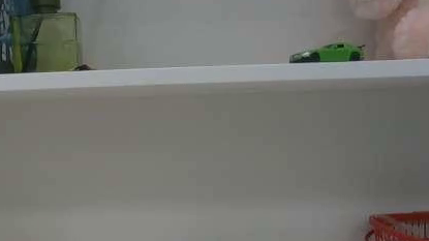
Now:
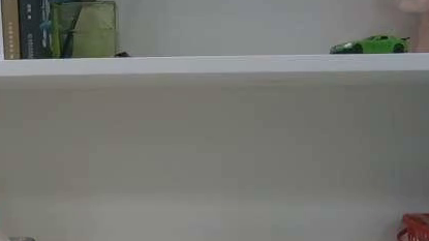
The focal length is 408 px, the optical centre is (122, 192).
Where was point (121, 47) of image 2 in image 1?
[84, 58]
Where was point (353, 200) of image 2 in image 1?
[321, 203]
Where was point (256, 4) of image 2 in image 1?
[219, 12]
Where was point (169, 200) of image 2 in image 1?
[140, 209]
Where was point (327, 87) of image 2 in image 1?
[291, 93]
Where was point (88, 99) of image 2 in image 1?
[54, 111]
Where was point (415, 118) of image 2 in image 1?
[377, 121]
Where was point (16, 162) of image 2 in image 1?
out of view
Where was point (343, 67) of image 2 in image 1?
[302, 76]
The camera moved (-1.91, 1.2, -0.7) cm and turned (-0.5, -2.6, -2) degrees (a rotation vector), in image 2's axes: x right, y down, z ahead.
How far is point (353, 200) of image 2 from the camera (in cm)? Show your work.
In image 1: (321, 203)
Lens distortion: small
Without the rotation = (321, 203) rotated by (0.5, 2.6, 2) degrees = (344, 207)
Parallax in x = 344 − 353 = -9 px, too small to triangulate
Depth by eye ≈ 69.6 cm
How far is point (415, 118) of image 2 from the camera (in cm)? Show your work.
In image 1: (377, 121)
Lens distortion: small
Without the rotation = (377, 121) rotated by (0.5, 2.6, 2) degrees = (406, 125)
Parallax in x = 406 − 415 = -9 px, too small to triangulate
Depth by eye ≈ 66.4 cm
